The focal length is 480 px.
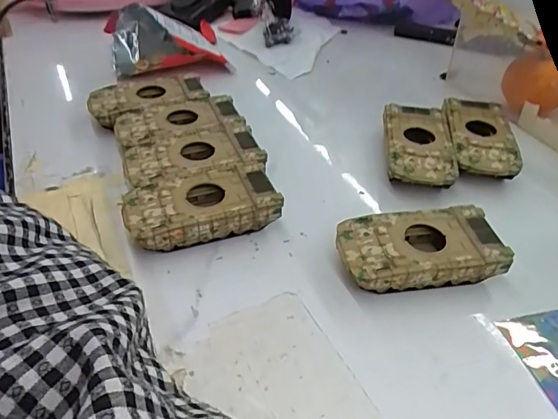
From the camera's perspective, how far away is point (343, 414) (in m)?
0.23

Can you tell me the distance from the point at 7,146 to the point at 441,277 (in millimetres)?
354

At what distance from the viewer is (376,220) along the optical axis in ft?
0.98

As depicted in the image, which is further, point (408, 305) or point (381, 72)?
point (381, 72)

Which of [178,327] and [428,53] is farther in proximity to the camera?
[428,53]

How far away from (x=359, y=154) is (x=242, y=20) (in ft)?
0.93

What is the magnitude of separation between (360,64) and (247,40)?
15.0 centimetres

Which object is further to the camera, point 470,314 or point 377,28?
point 377,28

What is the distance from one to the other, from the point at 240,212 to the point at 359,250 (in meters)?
0.08

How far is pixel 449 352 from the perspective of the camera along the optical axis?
0.26 m

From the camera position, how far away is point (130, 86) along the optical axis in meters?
0.42

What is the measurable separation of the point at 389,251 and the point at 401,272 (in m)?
0.02

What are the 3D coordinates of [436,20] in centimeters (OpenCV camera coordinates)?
(20.3, -24.3, 61.4)

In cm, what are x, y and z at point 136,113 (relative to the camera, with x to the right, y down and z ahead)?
(-11.5, -7.7, 38.4)

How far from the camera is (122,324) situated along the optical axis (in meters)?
0.18

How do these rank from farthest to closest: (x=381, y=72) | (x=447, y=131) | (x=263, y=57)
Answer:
1. (x=381, y=72)
2. (x=263, y=57)
3. (x=447, y=131)

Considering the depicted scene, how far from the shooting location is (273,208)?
305 millimetres

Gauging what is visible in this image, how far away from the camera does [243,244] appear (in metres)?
0.31

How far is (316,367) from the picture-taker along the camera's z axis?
24.7 cm

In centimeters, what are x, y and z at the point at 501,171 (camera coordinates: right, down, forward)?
(16.4, -2.8, 35.3)

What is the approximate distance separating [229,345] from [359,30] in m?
0.46

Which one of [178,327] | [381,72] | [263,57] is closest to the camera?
[178,327]

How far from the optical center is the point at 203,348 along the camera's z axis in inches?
9.96
